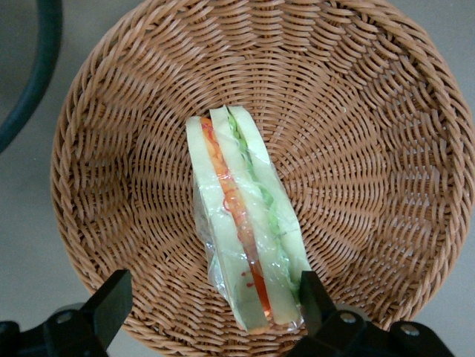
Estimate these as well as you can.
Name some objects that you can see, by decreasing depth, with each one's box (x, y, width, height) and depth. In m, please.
brown wicker basket: [52, 0, 423, 357]; 0.230 m
wrapped sandwich: [186, 106, 125, 227]; 0.155 m

